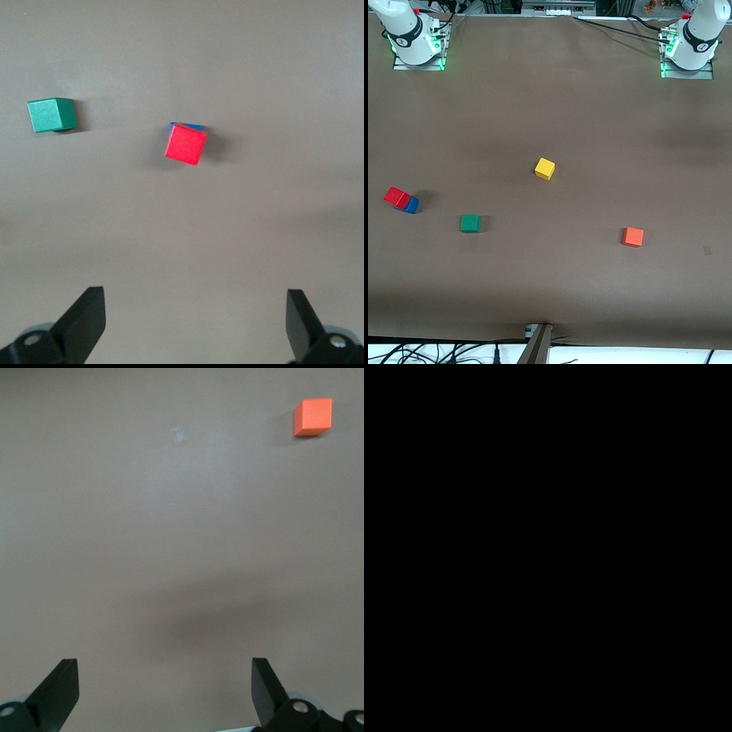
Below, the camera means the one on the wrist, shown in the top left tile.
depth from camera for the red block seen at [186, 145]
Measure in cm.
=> 44.3 cm
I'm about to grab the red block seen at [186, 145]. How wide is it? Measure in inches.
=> 2.1 in
